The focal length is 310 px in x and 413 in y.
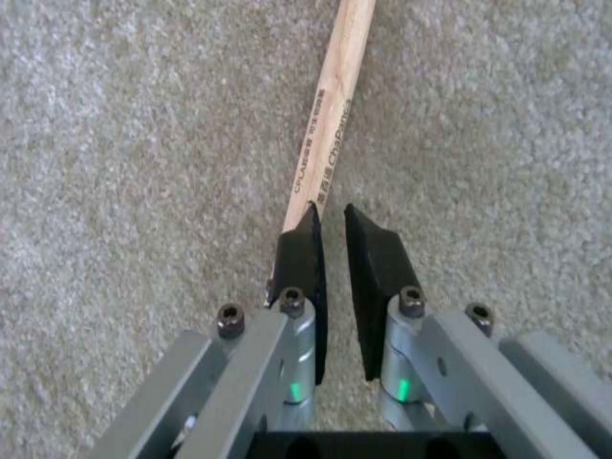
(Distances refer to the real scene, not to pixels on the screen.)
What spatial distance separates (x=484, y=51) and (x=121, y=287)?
0.189 metres

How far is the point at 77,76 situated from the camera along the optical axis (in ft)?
0.518

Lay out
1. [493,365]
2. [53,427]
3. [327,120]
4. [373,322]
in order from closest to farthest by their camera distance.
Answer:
[493,365] < [373,322] < [327,120] < [53,427]

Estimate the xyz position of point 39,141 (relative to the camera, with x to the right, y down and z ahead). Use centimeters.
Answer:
(-13.9, -3.4, 16.0)

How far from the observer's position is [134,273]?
0.154m

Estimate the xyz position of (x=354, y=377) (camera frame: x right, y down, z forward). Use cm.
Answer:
(2.2, 5.0, 14.0)

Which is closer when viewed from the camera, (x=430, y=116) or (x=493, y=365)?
(x=493, y=365)

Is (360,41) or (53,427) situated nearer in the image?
(360,41)

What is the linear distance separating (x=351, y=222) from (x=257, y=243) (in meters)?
0.046

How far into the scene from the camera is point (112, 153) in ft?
0.510

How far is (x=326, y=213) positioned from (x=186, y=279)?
0.238 feet

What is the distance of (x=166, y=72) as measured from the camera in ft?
0.499

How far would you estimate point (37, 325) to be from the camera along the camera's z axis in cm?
16.1

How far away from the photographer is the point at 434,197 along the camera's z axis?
0.442ft

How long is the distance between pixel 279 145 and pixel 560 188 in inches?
4.77

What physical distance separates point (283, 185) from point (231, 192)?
0.025 meters

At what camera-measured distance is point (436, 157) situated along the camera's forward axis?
0.134 meters

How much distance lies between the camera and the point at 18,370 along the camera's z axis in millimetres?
162

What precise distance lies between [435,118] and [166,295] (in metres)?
0.140

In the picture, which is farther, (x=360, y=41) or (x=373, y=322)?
(x=360, y=41)

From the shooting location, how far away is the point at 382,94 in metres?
0.137

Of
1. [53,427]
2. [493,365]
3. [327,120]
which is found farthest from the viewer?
[53,427]

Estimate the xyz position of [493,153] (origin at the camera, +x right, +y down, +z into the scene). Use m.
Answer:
(0.080, -0.024, 0.131)
